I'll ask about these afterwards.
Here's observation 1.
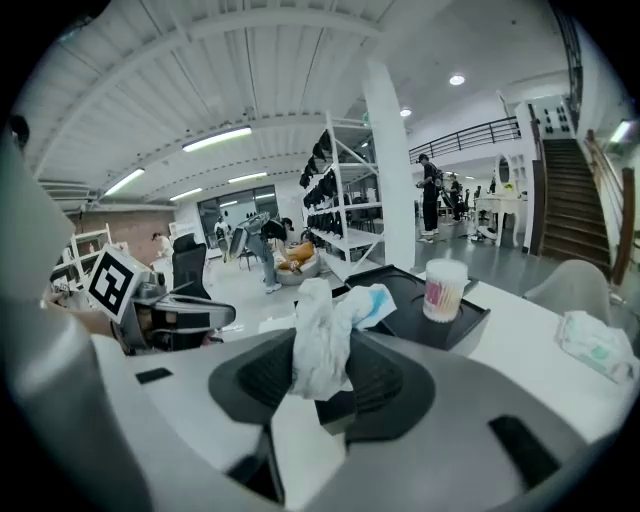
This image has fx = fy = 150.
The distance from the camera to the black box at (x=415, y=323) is 0.18 m.
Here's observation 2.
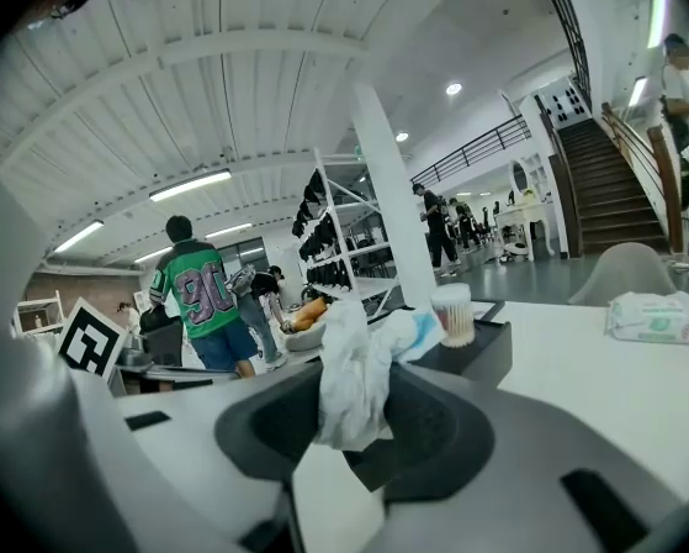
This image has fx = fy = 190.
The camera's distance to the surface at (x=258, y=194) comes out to 3.85 m.
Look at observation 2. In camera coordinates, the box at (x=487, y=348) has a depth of 0.17 m.
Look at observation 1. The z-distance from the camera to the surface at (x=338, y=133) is 1.39 m.
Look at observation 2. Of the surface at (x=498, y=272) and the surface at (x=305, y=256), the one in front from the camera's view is the surface at (x=498, y=272).
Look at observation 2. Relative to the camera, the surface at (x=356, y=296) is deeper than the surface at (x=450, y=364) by 1.41 m.
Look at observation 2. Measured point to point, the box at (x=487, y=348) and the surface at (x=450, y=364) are 0.05 m apart.
